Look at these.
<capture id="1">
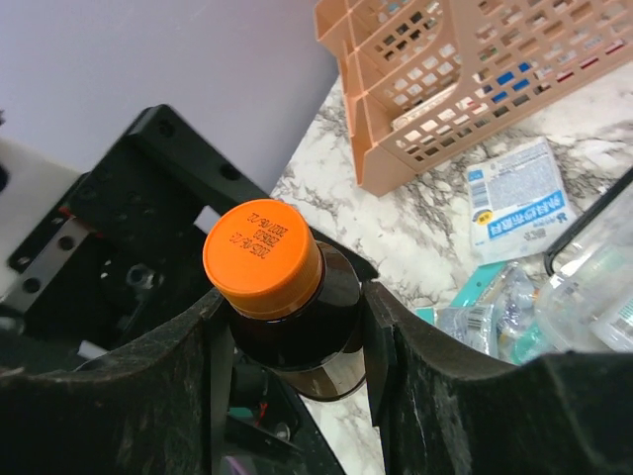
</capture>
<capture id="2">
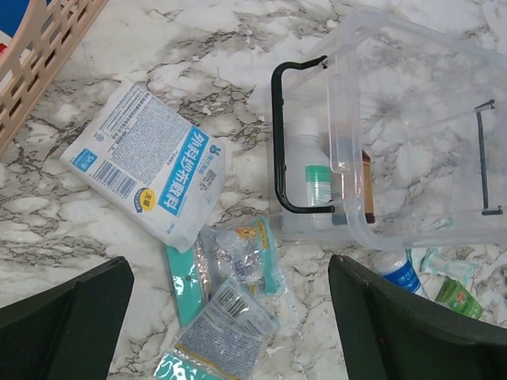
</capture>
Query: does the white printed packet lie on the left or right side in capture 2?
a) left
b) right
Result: a)
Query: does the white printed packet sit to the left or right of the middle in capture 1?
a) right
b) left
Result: a)
